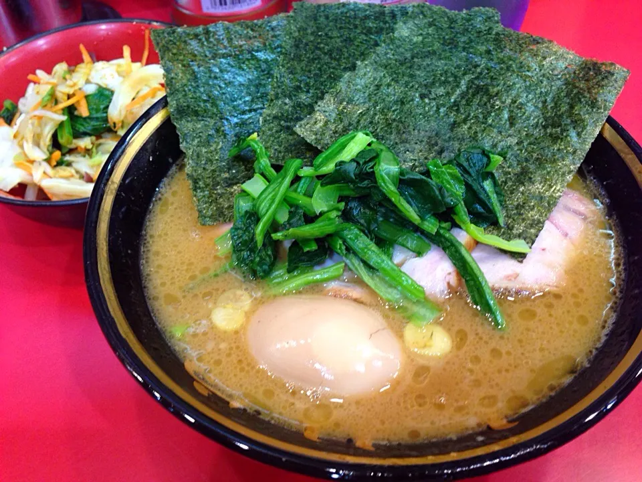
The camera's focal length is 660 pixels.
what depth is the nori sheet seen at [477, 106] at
254 mm
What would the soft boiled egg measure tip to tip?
52 mm
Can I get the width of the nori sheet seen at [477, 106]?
101 mm
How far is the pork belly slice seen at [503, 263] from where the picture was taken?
243 mm
